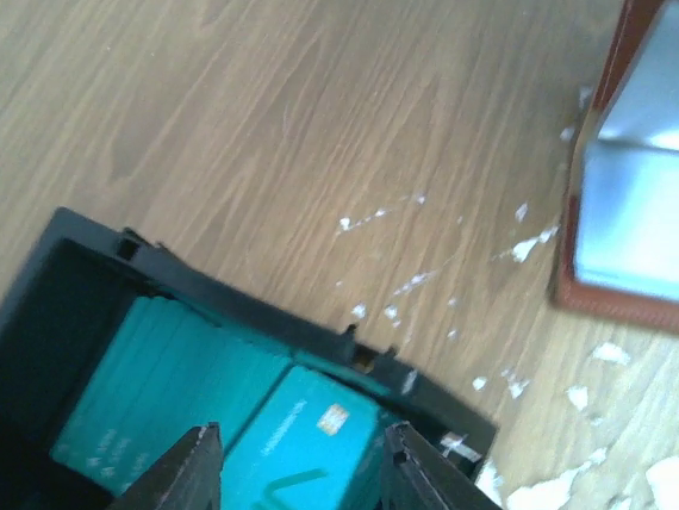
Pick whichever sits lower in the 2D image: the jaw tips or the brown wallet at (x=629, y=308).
The jaw tips
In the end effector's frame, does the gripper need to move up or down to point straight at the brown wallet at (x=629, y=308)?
Down
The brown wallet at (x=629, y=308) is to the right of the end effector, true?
Yes
